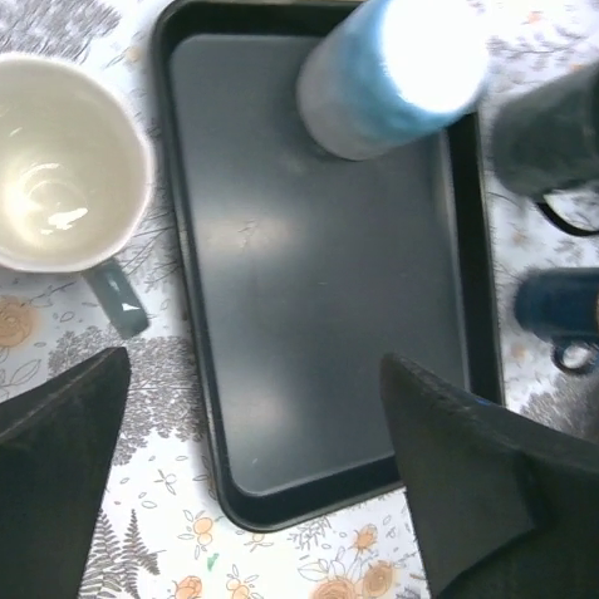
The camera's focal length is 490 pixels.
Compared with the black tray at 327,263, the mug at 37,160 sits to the left in the photo.
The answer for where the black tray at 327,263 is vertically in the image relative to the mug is down.
